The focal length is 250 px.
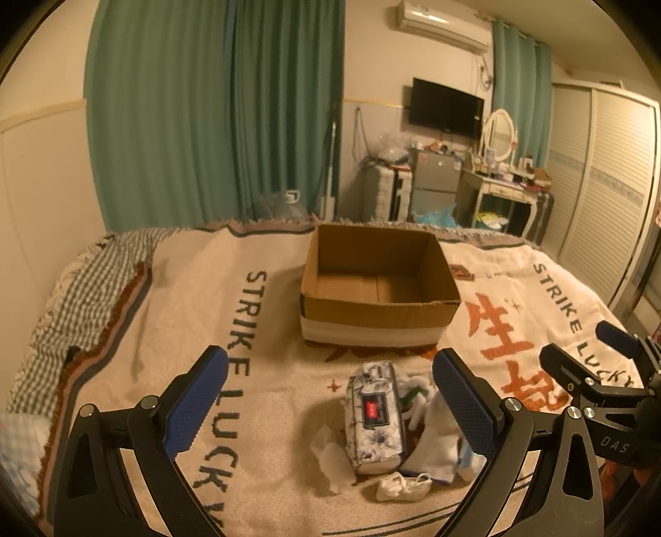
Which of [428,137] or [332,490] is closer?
[332,490]

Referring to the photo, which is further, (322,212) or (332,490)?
(322,212)

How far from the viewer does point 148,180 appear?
86.5 centimetres

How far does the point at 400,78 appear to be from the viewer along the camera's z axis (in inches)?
62.70

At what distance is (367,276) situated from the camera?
19.97 inches

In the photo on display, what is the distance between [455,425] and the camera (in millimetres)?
210

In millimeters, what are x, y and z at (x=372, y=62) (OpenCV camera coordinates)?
(370, -1786, 1525)

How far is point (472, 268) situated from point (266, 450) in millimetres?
569

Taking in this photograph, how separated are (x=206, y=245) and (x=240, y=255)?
0.082 m

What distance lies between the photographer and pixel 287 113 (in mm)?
1815

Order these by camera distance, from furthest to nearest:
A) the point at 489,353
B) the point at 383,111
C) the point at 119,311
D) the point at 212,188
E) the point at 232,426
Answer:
the point at 383,111 → the point at 212,188 → the point at 119,311 → the point at 489,353 → the point at 232,426

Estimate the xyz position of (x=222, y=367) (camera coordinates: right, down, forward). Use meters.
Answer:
(-0.045, 0.039, 0.098)

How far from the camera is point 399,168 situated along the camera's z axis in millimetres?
1684

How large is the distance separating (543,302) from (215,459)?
705 mm

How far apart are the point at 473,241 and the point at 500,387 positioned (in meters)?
0.484

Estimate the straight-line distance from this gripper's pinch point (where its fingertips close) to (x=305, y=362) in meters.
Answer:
0.248

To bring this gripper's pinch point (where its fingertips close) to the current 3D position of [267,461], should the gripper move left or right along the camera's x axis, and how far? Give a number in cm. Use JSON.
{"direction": "left", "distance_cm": 7.2}

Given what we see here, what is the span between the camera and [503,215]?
2.072m

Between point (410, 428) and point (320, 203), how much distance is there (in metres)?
2.083

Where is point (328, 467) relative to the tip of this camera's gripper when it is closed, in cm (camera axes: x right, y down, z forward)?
(0.1, 17.5, 9.5)

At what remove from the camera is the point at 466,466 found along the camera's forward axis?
185mm

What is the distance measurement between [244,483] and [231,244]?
50.0 cm

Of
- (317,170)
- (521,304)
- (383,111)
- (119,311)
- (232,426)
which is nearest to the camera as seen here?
(232,426)

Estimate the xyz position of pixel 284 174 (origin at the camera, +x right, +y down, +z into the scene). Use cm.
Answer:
(-38.3, -91.4, 209.9)

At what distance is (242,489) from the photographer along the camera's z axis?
0.672 ft

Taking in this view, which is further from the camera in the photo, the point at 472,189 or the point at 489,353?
the point at 472,189

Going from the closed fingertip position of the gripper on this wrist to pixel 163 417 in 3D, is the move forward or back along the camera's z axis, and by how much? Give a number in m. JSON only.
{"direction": "back", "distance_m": 0.073}
